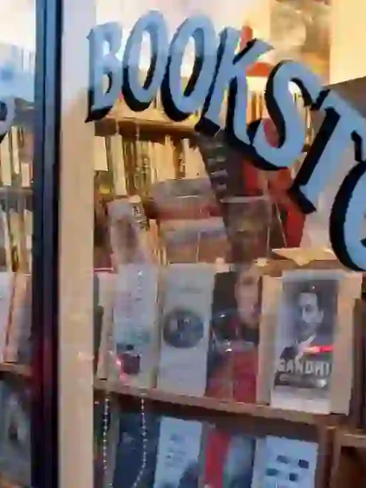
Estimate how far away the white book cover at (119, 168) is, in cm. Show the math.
Edges: (114, 135), (120, 195)
True size ≈ 13.3 cm
Apparent size = √((120 - 114)² + (195 - 135)²) = 60 px
Focal length ≈ 930 px
Distance = focal length × true size / apparent size = 930 × 13.3 / 60 = 206.2 cm
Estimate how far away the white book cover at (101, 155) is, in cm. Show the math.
Edges: (100, 136), (100, 170)
True size ≈ 7.2 cm
Apparent size = 170 - 136 = 34 px
Distance = focal length × true size / apparent size = 930 × 7.2 / 34 = 196.9 cm
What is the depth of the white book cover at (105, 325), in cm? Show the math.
Edges: (105, 271), (105, 378)
True size ≈ 22.1 cm
Apparent size = 378 - 271 = 107 px
Distance = focal length × true size / apparent size = 930 × 22.1 / 107 = 192.1 cm
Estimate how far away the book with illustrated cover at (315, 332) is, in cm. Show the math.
Edges: (322, 269), (308, 411)
True size ≈ 24.7 cm
Apparent size = √((322 - 308)² + (411 - 269)²) = 143 px
Distance = focal length × true size / apparent size = 930 × 24.7 / 143 = 160.6 cm
